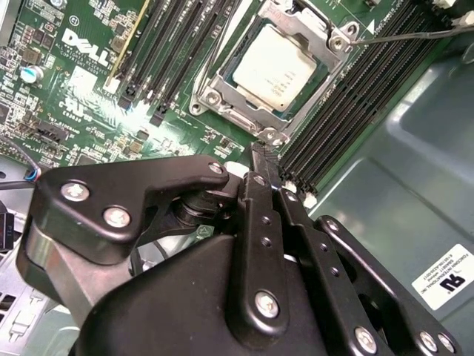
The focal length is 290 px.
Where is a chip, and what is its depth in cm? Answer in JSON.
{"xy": [274, 72], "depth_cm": 18.0}
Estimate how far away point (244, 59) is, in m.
0.17
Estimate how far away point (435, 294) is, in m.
0.14
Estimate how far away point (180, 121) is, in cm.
19.6
